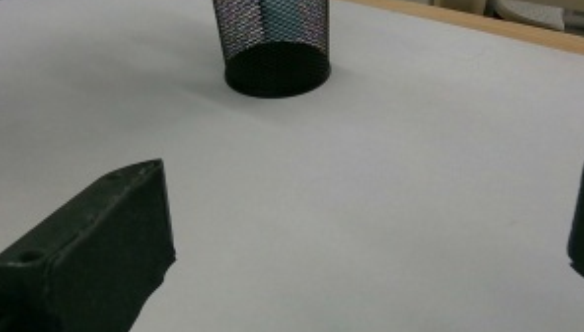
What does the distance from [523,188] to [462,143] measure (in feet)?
0.15

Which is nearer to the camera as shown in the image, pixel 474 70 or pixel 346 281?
pixel 346 281

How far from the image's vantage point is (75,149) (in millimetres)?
277

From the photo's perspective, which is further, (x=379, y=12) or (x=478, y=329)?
(x=379, y=12)

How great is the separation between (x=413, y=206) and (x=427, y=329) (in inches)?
2.66

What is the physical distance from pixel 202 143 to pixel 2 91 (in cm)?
18.3

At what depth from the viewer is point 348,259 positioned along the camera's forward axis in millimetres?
196

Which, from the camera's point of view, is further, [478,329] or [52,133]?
[52,133]

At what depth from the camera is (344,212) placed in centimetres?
21.9

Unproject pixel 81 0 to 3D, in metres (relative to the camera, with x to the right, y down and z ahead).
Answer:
(-0.240, -0.190, 0.506)

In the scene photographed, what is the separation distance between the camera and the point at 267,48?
289mm

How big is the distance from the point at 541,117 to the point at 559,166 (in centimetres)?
5.2

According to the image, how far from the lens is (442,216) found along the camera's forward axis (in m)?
0.21

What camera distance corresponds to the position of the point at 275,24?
279 mm

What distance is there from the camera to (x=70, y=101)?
32.5cm

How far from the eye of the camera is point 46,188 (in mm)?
250

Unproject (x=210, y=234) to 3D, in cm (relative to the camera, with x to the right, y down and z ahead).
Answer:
(-3.9, 3.3, 21.5)
